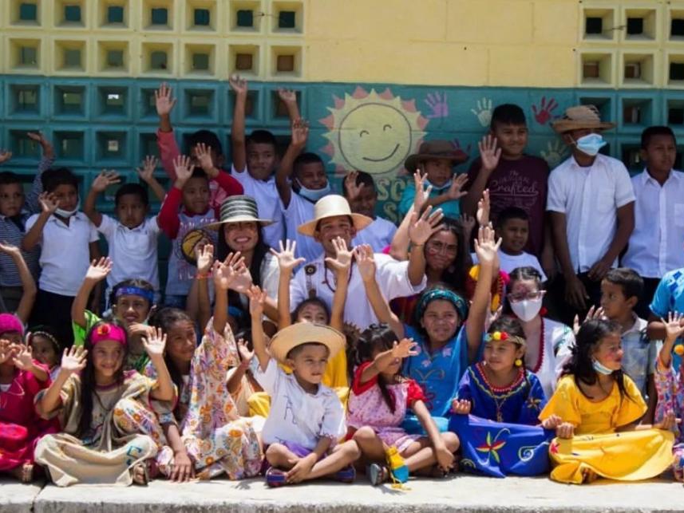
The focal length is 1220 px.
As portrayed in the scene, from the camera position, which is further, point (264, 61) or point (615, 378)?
point (264, 61)

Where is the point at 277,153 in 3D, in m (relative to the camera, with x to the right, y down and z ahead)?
(-0.43, -0.68, 8.12)

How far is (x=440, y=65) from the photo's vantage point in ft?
27.0

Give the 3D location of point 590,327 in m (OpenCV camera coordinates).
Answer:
(1.33, 0.38, 6.59)

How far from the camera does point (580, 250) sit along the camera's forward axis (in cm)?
793

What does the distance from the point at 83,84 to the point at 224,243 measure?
1.63 m

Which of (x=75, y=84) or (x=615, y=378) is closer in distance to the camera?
(x=615, y=378)

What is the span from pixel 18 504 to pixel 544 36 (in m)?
4.60

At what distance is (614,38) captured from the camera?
830 cm

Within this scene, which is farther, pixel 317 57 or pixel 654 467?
pixel 317 57

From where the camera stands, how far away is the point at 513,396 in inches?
263

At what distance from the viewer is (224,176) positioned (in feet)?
25.5

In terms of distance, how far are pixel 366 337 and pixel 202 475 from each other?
44.2 inches

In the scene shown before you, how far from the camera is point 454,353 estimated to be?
6.87 m

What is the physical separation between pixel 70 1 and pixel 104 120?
2.73ft

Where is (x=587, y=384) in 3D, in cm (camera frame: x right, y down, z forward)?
(132, 69, 660)

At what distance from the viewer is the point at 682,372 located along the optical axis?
21.7 feet

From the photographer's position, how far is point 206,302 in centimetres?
717

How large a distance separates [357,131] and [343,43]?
0.59 m

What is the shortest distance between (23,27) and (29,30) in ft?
0.14

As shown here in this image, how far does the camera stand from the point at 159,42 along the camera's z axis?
8.18 meters
